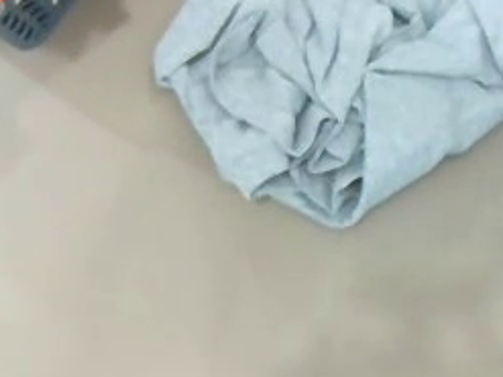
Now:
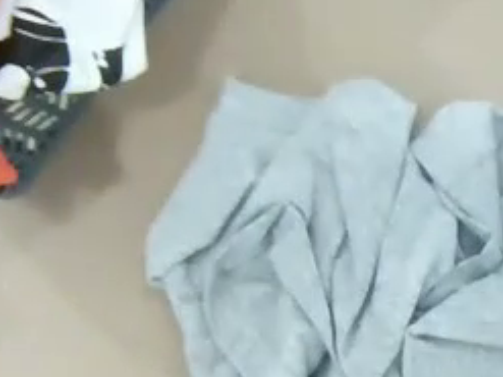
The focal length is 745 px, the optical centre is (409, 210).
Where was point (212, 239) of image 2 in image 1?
[209, 44]
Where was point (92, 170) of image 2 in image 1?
[102, 18]
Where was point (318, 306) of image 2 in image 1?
[298, 67]
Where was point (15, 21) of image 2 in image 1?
out of view
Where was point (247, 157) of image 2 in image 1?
out of view
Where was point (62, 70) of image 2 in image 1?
out of view
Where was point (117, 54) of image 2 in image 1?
out of view
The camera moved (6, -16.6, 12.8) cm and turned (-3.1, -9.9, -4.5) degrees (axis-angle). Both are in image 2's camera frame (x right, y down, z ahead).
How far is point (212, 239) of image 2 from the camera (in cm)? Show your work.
Match in image 1: (209, 44)
Lens distortion: too large to triangulate
Estimated depth: about 37.8 cm
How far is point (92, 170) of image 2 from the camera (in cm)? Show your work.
Match in image 1: (102, 18)
Lens distortion: too large to triangulate
Estimated depth: about 41.7 cm
